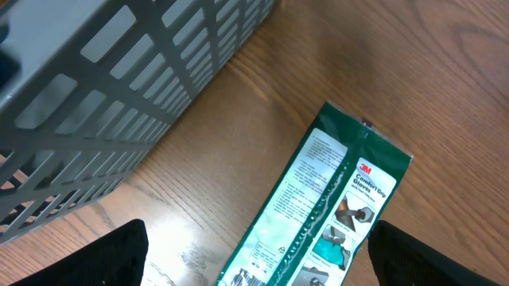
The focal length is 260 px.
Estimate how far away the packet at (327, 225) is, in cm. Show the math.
True size ≈ 12.9 cm
Endpoints: (271, 192), (360, 245)
Size in pixels = √((360 - 271)² + (245 - 192)²) = 104 px
Distance from the camera = focal length · true size / size in pixels = 260 · 12.9 / 104 = 32.2 cm
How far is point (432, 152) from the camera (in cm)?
35.1
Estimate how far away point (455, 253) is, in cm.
33.9
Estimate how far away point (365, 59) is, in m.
0.359
